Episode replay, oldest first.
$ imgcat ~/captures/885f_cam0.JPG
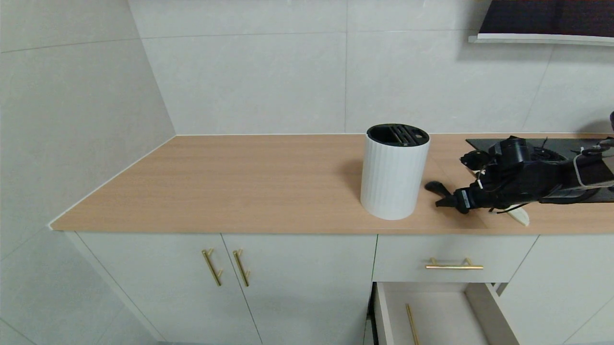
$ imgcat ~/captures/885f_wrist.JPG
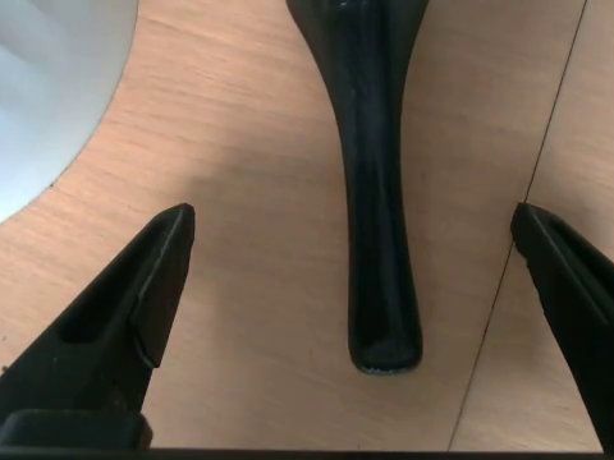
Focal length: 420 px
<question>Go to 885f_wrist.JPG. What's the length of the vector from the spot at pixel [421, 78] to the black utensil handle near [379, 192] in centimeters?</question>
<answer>4.7</answer>
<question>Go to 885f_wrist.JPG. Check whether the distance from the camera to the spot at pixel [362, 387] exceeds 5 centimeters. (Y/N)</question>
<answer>Y.</answer>
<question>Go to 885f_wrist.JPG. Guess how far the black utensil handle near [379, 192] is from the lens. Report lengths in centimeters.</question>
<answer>12.1</answer>
